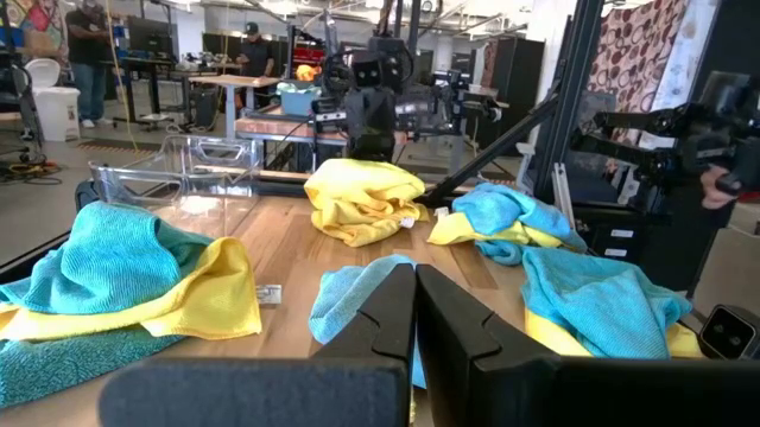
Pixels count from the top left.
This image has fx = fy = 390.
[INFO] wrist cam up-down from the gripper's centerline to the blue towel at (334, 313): down 4.5 inches
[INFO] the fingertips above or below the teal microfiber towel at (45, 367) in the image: above
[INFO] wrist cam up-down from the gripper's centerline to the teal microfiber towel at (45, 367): down 5.6 inches
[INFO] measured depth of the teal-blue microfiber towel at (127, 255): 13.0 inches
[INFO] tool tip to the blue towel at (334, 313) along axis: 6.1 inches
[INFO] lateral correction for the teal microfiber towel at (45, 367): left
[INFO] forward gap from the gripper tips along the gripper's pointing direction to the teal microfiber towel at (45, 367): 5.0 inches
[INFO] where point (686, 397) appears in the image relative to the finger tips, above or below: below
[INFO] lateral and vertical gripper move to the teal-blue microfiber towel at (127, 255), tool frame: left 9.1 inches, down 3.5 inches
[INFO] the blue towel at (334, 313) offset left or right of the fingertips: left 1.9 inches
